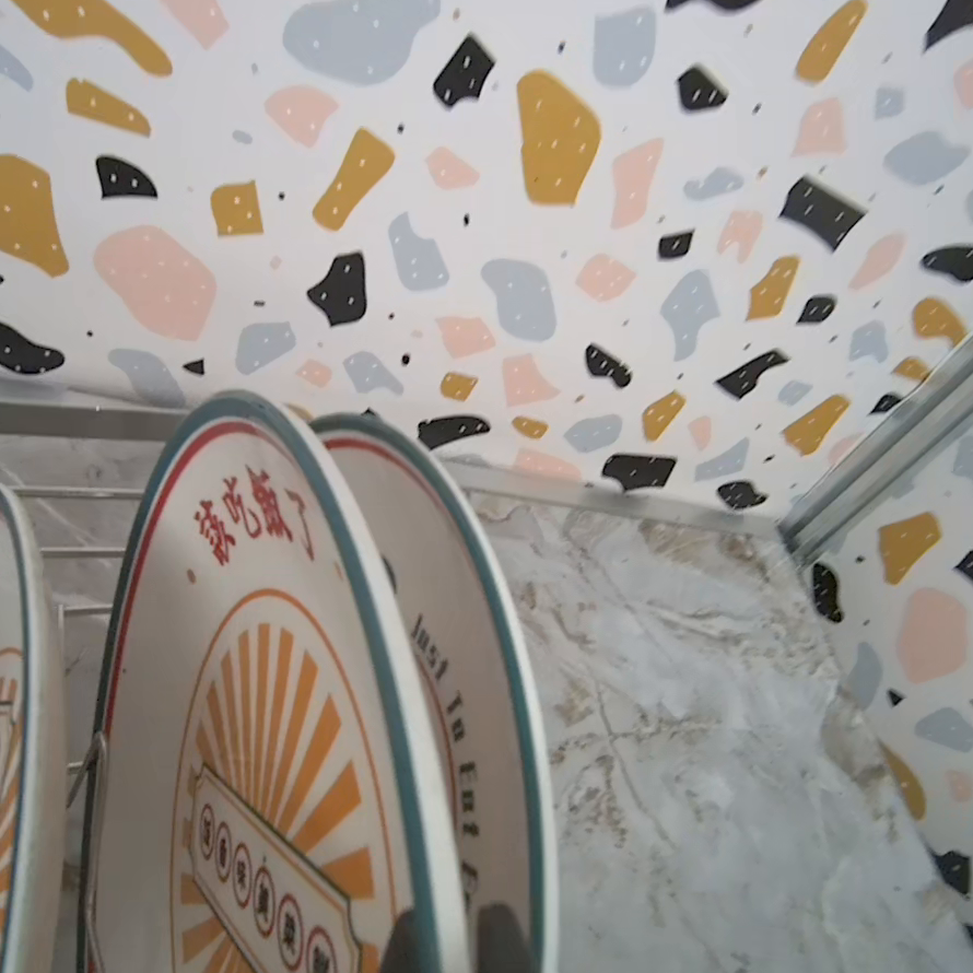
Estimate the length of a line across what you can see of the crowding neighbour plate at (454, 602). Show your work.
Physical size ≈ 10.3 cm
Opposite edges: (383, 422), (556, 962)
Apparent size = sqrt((556 - 383)^2 + (962 - 422)^2) = 567 px
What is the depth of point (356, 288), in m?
0.40
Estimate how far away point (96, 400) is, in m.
0.41
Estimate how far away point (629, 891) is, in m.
0.34
